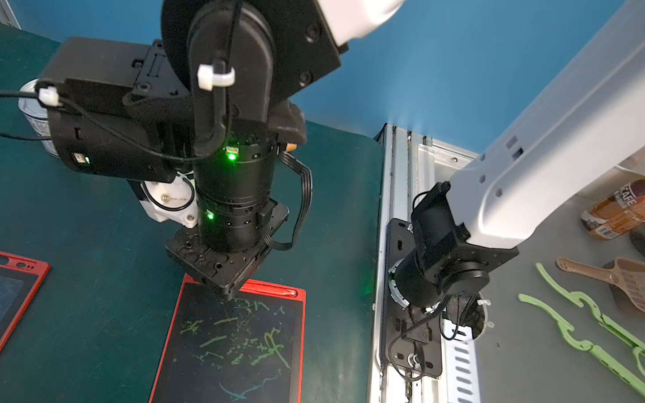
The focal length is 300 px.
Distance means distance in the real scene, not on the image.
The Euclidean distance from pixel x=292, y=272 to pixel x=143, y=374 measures 18.5cm.
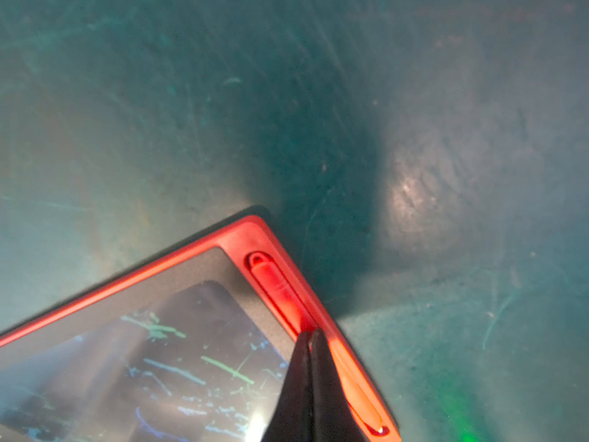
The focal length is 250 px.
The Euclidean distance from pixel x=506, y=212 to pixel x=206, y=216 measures 9.2cm.
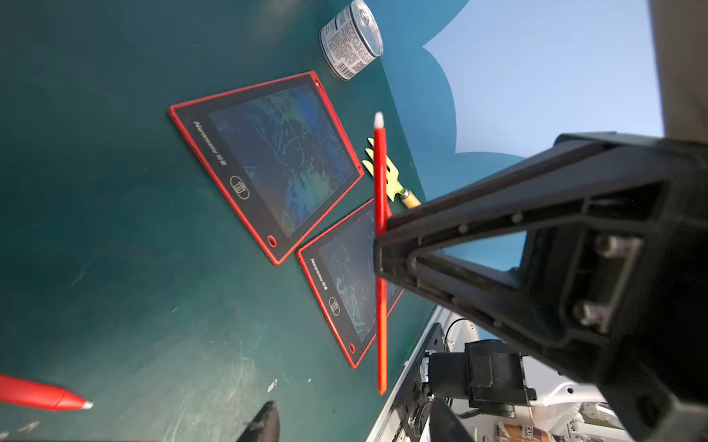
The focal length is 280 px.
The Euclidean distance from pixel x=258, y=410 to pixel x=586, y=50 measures 66.6cm.
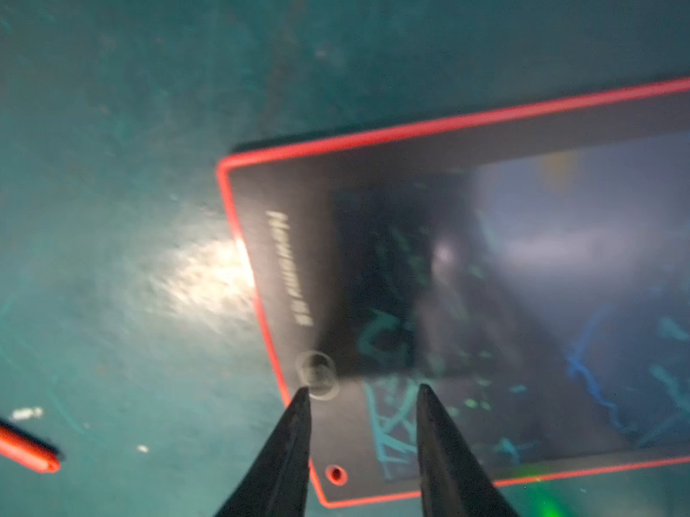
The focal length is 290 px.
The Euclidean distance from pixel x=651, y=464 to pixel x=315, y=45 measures 21.4cm.
